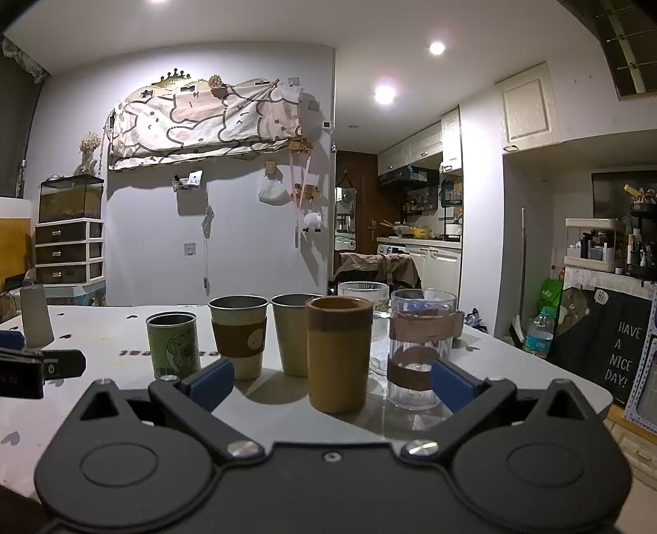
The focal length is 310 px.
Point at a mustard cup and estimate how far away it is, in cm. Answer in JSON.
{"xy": [338, 353], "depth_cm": 29.5}
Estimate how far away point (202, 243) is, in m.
1.273
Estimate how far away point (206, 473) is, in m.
0.045
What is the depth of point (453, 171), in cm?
209.4
